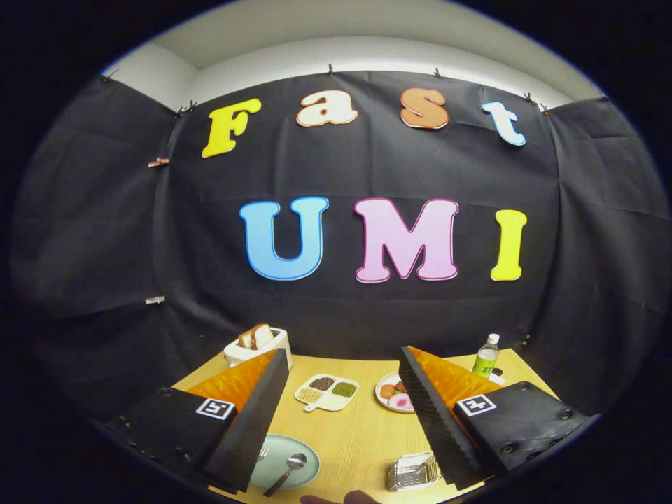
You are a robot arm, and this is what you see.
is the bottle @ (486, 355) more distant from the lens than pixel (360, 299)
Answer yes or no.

no

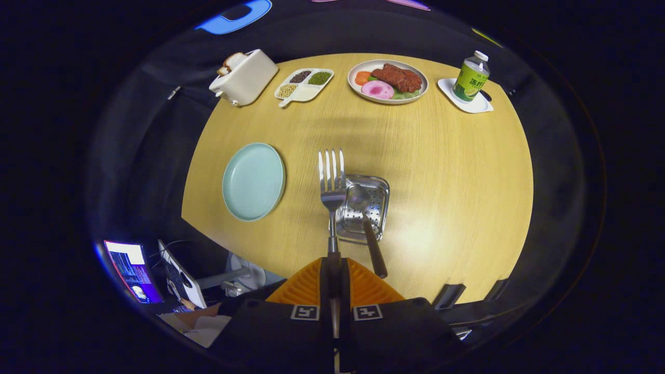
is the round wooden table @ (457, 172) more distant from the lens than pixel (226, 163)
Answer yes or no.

no

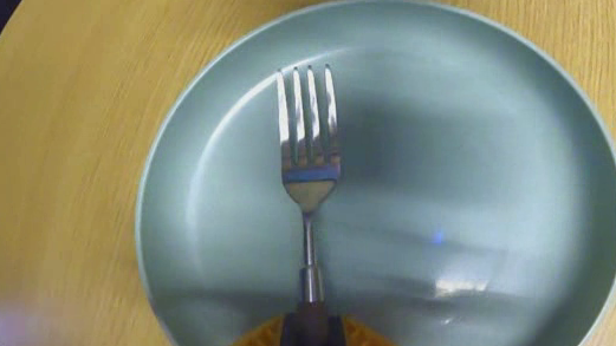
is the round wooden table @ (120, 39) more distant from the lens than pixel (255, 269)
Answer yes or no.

yes

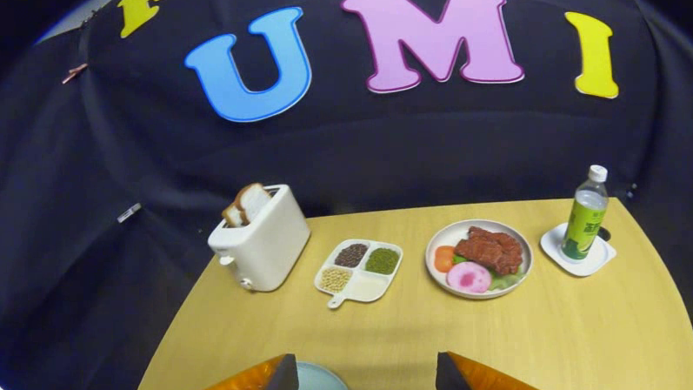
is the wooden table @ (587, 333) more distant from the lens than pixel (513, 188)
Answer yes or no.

no

